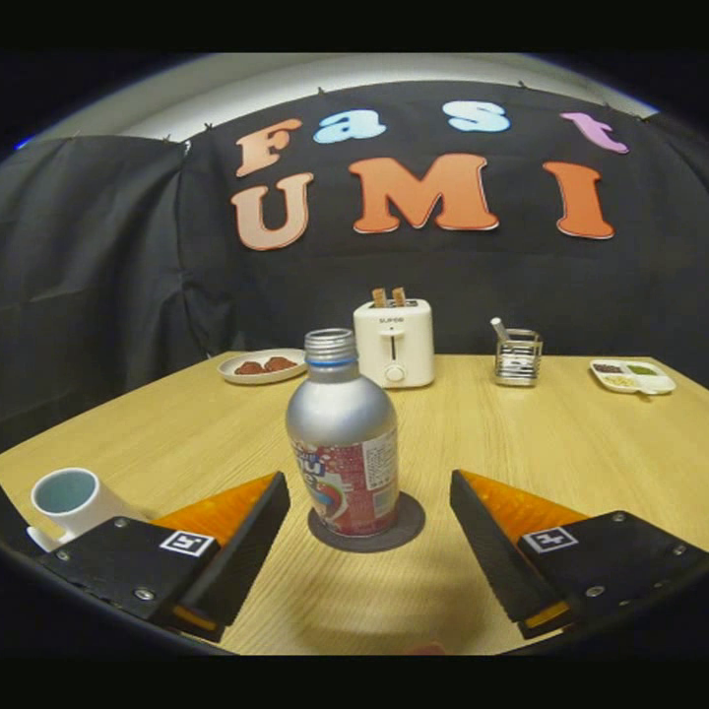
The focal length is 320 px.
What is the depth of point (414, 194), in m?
0.749
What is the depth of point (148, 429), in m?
0.426
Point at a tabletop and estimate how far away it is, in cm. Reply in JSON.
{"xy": [607, 463], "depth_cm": 27.6}
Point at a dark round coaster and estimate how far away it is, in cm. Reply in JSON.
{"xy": [409, 523], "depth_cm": 25.0}
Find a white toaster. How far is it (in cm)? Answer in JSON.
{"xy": [394, 342], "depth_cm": 57.4}
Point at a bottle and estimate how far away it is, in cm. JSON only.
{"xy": [343, 437], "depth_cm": 18.6}
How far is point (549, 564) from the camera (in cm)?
5.3
